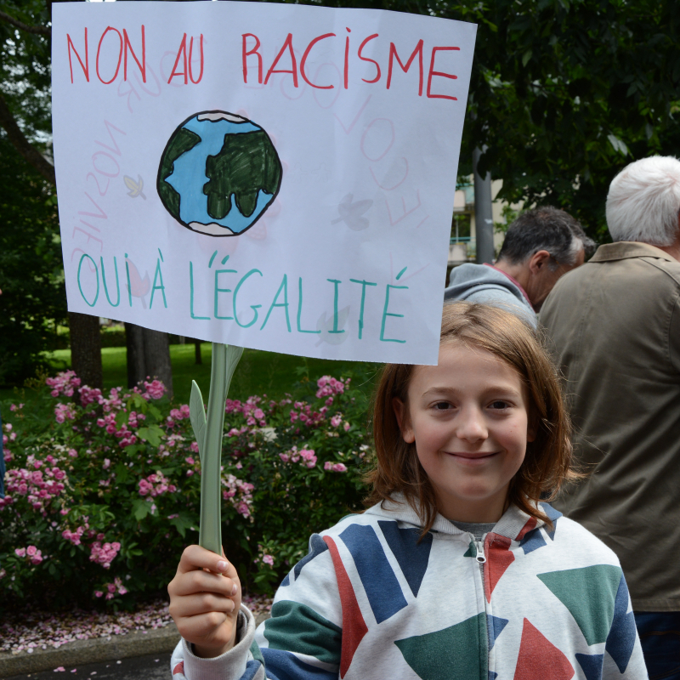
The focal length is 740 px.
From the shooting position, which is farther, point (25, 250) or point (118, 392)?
point (25, 250)

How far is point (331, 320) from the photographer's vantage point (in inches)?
43.8

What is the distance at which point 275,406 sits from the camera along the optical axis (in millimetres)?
4672

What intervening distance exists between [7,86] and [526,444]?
39.6 ft

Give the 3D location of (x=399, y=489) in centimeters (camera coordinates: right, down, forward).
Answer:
(12, 31, 156)

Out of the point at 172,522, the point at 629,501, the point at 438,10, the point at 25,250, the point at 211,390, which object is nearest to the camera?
the point at 211,390

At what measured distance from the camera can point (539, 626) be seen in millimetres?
1346

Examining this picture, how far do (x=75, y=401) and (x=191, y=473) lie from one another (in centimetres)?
110

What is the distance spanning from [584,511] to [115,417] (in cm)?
277

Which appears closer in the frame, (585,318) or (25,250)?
(585,318)

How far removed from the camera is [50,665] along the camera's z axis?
147 inches

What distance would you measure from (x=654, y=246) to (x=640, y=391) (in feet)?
1.89

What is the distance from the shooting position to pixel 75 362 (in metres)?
9.45

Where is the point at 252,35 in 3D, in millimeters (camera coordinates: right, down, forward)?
(-131, -453, 1106)

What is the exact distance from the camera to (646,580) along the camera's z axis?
216 centimetres

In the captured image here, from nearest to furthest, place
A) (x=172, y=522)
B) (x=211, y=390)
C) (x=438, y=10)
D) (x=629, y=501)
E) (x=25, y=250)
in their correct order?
(x=211, y=390) < (x=629, y=501) < (x=172, y=522) < (x=438, y=10) < (x=25, y=250)

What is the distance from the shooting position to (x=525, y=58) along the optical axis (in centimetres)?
435

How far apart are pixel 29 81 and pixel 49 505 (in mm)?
7940

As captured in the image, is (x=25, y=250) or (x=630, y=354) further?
(x=25, y=250)

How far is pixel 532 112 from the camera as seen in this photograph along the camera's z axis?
16.3 feet

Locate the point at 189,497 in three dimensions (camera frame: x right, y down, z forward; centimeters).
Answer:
(-82, 86, 406)

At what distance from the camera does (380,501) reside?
160 cm

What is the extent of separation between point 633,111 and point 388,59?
4456mm
